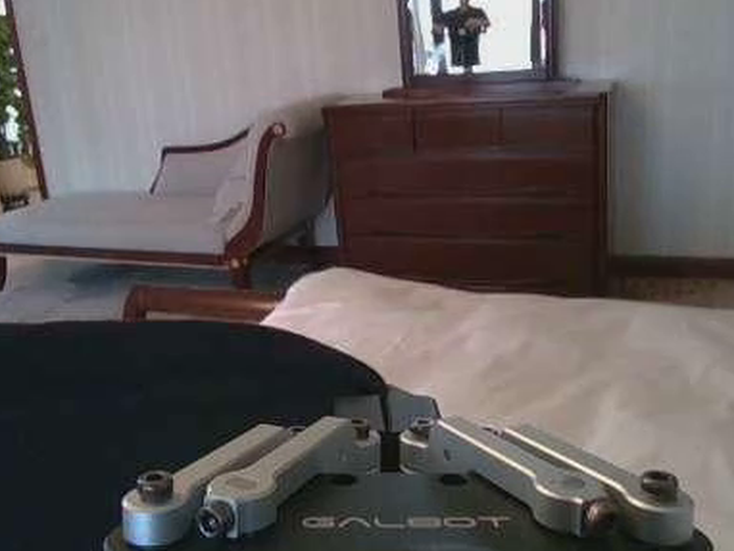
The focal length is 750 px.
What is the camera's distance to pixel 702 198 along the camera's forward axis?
3212mm

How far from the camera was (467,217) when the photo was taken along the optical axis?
3.101 meters

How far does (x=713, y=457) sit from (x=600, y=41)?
254.7cm

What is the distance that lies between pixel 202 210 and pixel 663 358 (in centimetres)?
268.8

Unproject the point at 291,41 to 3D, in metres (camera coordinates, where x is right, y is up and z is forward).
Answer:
(-0.371, 1.148, 3.613)

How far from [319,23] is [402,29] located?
43.8cm

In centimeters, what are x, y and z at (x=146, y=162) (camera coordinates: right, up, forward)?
(-122.7, 63.5, 413.6)

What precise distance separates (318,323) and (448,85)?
2119mm

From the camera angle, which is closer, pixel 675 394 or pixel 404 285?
pixel 675 394

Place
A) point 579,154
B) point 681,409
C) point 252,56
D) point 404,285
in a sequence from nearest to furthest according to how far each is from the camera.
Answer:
point 681,409 → point 404,285 → point 579,154 → point 252,56

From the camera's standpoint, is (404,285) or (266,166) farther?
(266,166)

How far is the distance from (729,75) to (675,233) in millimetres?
689

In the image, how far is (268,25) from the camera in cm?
363.4

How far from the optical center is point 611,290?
10.640 ft

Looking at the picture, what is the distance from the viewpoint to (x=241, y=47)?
146.41 inches

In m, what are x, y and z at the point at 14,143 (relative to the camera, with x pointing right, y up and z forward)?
(-2.578, 0.971, 5.364)

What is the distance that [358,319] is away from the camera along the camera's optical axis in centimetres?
149.6

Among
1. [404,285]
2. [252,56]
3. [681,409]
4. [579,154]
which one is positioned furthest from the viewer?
[252,56]

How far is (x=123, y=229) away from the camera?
11.411 feet

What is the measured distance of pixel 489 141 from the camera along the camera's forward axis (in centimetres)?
297.0

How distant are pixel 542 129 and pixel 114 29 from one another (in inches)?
94.97

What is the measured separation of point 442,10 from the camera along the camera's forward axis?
329.1 centimetres

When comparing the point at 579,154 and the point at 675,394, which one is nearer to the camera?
the point at 675,394
